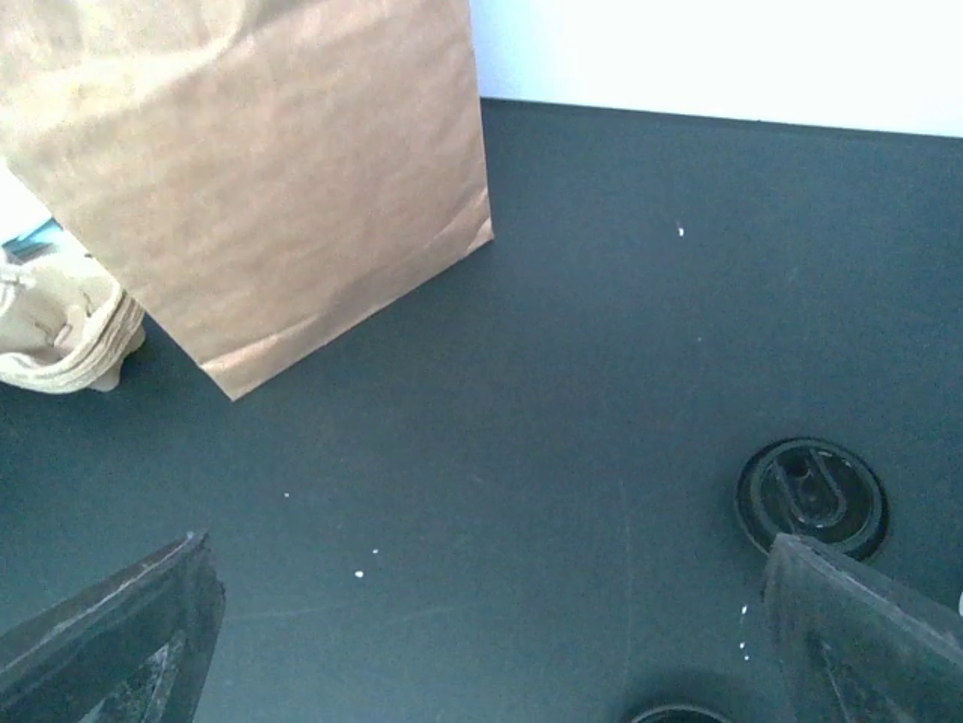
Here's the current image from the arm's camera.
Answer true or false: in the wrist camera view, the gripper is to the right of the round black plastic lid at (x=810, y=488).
false
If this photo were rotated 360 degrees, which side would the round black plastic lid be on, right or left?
right
